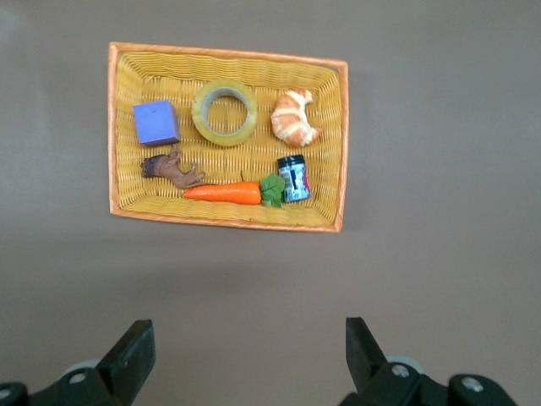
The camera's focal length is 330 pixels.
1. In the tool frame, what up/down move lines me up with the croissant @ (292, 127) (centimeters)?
Up 14.5 centimeters
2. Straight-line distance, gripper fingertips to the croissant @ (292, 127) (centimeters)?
Approx. 44.4 centimeters
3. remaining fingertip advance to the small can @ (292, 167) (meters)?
Approx. 0.415 meters
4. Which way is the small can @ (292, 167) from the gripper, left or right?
Right
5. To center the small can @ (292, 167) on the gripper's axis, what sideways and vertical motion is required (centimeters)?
Right 4.9 centimeters, up 7.7 centimeters
